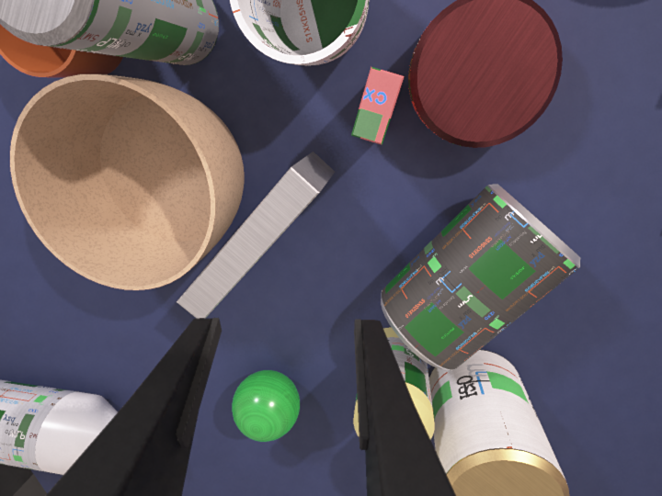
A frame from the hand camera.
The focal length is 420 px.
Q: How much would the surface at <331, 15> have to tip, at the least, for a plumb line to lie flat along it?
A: 90 degrees.
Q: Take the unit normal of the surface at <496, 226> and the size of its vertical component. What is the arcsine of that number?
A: 46 degrees.
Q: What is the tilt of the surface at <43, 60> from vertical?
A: 2 degrees.
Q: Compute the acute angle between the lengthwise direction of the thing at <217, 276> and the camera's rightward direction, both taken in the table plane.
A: 48 degrees.
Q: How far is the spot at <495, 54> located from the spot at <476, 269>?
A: 12 cm.
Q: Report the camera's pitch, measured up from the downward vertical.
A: 22 degrees.
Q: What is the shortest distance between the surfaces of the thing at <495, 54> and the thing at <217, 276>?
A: 7 cm.
